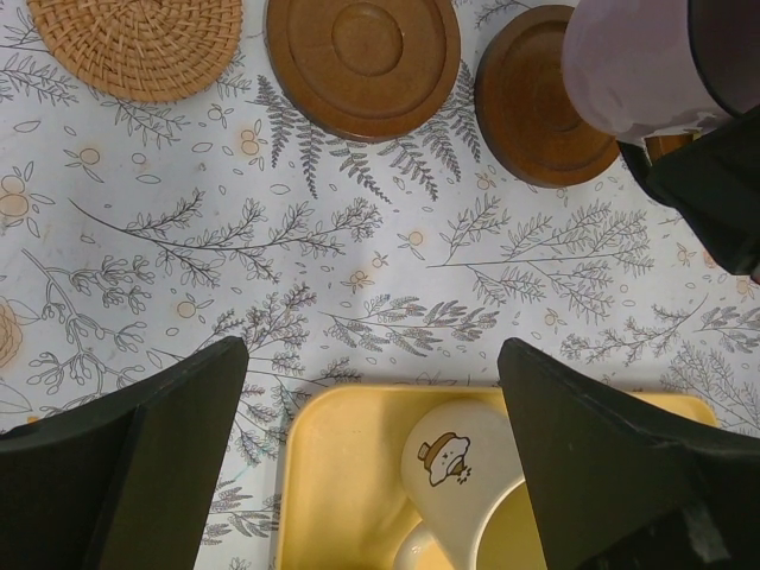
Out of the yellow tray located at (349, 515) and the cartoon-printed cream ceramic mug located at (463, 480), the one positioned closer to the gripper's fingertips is the cartoon-printed cream ceramic mug.
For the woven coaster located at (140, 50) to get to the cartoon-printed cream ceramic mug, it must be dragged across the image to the right.
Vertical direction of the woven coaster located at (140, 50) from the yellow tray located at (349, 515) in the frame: up
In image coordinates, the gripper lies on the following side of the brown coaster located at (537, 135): left.
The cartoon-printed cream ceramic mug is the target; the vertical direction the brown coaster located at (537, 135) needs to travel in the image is down.
